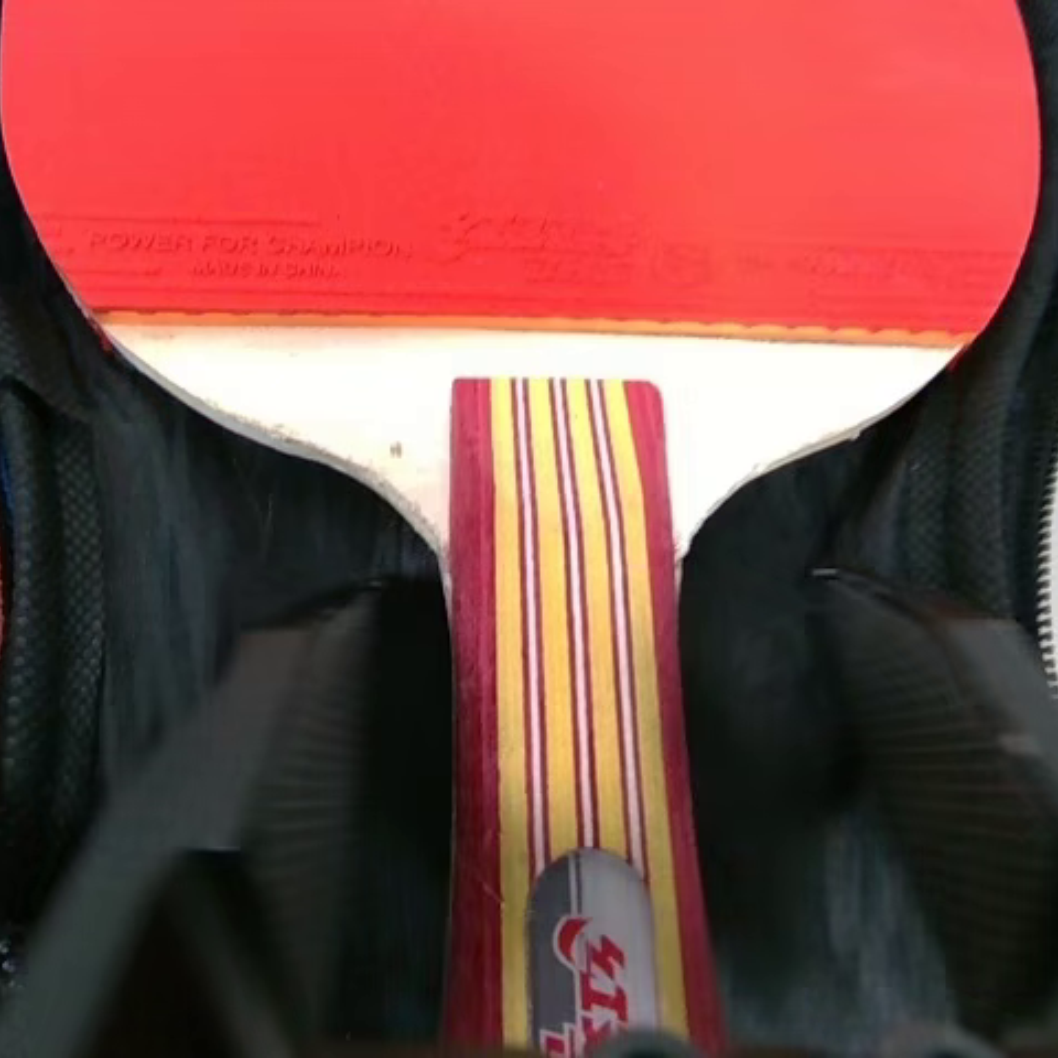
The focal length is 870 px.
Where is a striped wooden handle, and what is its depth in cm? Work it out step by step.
Location: (558, 664)
Endpoints: (457, 717), (679, 717)
Size in pixels = 679 − 457 = 222 px
Actual size ≈ 2.3 cm
Distance = focal length × actual size / size in pixels = 870 × 2.3 / 222 = 9.0 cm
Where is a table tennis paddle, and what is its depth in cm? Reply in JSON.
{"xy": [523, 155], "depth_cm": 11.9}
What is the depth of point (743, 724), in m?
0.11
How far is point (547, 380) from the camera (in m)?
0.11
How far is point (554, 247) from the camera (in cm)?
11.7
